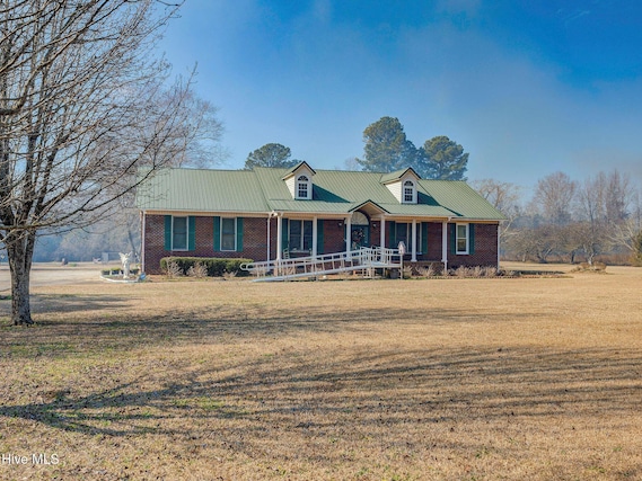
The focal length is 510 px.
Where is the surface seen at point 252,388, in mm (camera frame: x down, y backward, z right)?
(1651, -5725, -768)

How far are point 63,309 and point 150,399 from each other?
8.15 meters

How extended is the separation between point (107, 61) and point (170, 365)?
13.5 ft

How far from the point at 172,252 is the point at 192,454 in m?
21.5

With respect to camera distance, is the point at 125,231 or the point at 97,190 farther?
the point at 125,231

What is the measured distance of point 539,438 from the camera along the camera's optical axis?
4.43 meters

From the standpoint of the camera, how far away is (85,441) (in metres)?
4.23

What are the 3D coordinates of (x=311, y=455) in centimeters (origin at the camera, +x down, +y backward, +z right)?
(169, -402, -7)

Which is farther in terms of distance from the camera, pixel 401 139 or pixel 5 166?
pixel 401 139

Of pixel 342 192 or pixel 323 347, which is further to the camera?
pixel 342 192

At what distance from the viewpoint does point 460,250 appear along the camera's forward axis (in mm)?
29202

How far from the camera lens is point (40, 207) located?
9149mm

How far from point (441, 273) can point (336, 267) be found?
5.55 metres

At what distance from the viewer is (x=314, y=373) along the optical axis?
6339 millimetres

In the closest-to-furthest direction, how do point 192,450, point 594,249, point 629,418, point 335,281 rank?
point 192,450 < point 629,418 < point 335,281 < point 594,249

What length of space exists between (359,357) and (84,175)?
16.3 feet

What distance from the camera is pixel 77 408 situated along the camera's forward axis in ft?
16.4

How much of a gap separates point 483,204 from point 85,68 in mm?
27141

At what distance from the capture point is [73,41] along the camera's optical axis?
17.7 feet

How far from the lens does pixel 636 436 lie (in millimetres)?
4533

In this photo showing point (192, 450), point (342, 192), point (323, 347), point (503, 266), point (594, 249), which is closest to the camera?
point (192, 450)

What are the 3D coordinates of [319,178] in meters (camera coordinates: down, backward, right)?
(-3.64, -30.06, -0.07)

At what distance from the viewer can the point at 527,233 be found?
49278 mm
